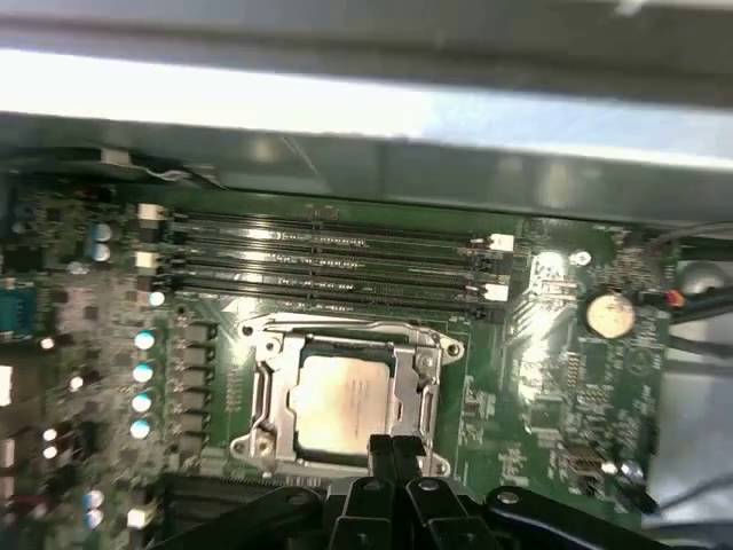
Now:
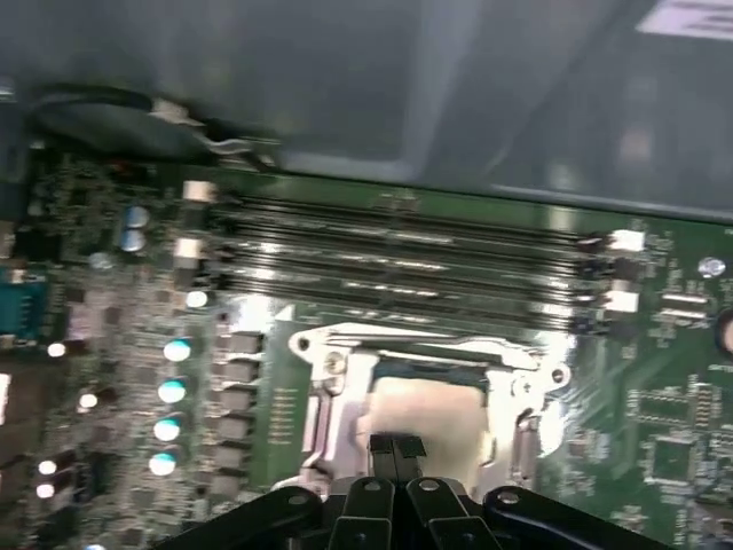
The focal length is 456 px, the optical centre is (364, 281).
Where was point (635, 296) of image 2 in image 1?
[507, 289]
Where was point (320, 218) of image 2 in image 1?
[255, 227]
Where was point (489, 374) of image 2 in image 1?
[396, 351]
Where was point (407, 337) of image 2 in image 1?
[329, 323]
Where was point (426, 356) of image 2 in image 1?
[345, 338]
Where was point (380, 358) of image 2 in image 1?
[308, 340]
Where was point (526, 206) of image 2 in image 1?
[425, 211]
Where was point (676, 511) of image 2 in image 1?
[548, 452]
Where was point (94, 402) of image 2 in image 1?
[81, 383]
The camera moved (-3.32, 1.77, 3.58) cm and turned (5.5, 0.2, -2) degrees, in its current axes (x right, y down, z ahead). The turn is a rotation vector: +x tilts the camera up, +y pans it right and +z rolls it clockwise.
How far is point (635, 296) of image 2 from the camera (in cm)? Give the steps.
Match in image 1: (507, 289)
Lens distortion: small
With the camera's turn undone = (507, 289) rotated by (-5.5, -0.2, 2) degrees = (505, 338)
Disparity in x = 505 − 635 = -130 px
Pixels from centre = 505 − 364 = 141 px
Depth = (focal length × move right − pixels from centre × move ahead) / disparity = (456 × (-3.32) − 141 × 3.58) / (-130) = (-1513.92 − 504.78) / (-130) = -2018.7 / (-130) = 15.5 cm
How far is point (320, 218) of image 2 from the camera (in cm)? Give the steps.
Match in image 1: (255, 227)
Lens distortion: small
With the camera's turn undone = (255, 227) rotated by (-5.5, -0.2, 2) degrees = (255, 267)
Disparity in x = 255 − 320 = -65 px
Pixels from centre = 255 − 364 = -109 px
Depth = (focal length × move right − pixels from centre × move ahead) / disparity = (456 × (-3.32) − (-109) × 3.58) / (-65) = (-1513.92 − (-390.22)) / (-65) = -1123.7 / (-65) = 17.3 cm
